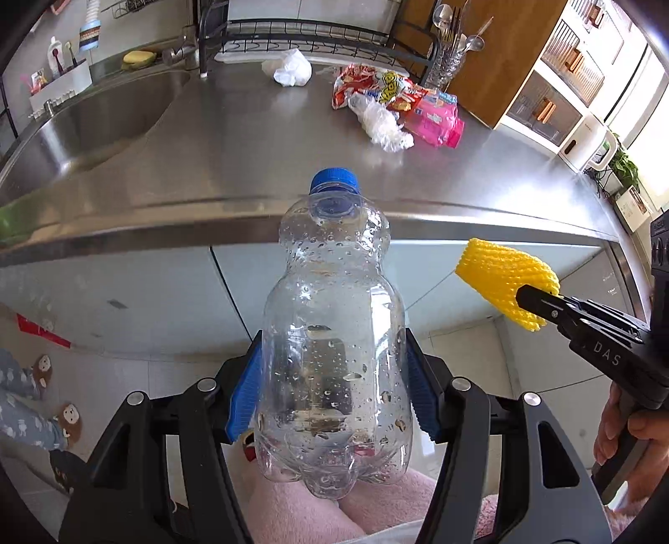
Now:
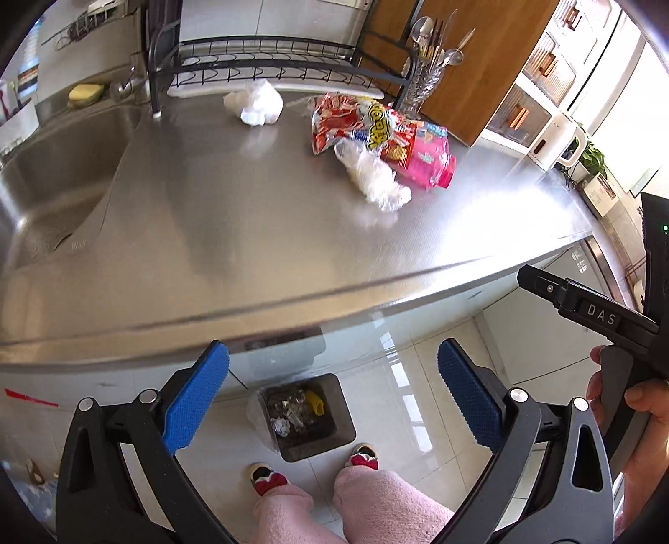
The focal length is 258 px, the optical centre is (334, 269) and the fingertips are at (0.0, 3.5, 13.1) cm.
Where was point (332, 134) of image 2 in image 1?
[349, 92]
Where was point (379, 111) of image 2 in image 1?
[392, 76]
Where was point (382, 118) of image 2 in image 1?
[393, 81]
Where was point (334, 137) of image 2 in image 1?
[350, 95]
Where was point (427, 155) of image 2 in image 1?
[436, 116]
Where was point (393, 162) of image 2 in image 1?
[396, 111]
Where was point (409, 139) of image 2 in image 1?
[417, 98]
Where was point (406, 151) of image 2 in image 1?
[410, 105]
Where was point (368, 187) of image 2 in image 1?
[373, 130]
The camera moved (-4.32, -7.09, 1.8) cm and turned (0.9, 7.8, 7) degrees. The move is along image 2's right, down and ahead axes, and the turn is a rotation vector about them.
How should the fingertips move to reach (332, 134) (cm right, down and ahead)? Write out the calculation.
Match in image 1: (349, 92)
Lens distortion: large, but it mostly cancels out here
Without the rotation = (349, 92) rotated by (-0.9, -7.8, -7) degrees = (293, 98)
Shift in x = 293 - 332 = -39 px
Pixels from centre = 293 - 334 = -41 px
Depth = (focal length * move right - pixels from centre * move ahead) / shift = (258 * (-4.32) - (-41) * 1.8) / (-39) = (-1114.56 - (-73.8)) / (-39) = -1040.76 / (-39) = 26.7 cm
Right of the camera ~ -0.3 cm
Down from the camera ~ -15.5 cm
Offset = (right, down, depth) - fingertips = (-0.3, -15.5, 26.7) - (0.0, 3.5, 13.1) = (-0.3, -19.0, 13.6) cm
Between the fingers? no
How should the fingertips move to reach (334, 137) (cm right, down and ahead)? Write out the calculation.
Match in image 1: (350, 95)
Lens distortion: large, but it mostly cancels out here
Without the rotation = (350, 95) rotated by (-0.9, -7.8, -7) degrees = (294, 101)
Shift in x = 294 - 334 = -40 px
Pixels from centre = 294 - 334 = -40 px
Depth = (focal length * move right - pixels from centre * move ahead) / shift = (258 * (-4.32) - (-40) * 1.8) / (-40) = (-1114.56 - (-72)) / (-40) = -1042.56 / (-40) = 26.1 cm
Right of the camera ~ -0.1 cm
Down from the camera ~ -14.8 cm
Offset = (right, down, depth) - fingertips = (-0.1, -14.8, 26.1) - (0.0, 3.5, 13.1) = (-0.1, -18.3, 13.0) cm
Between the fingers? no
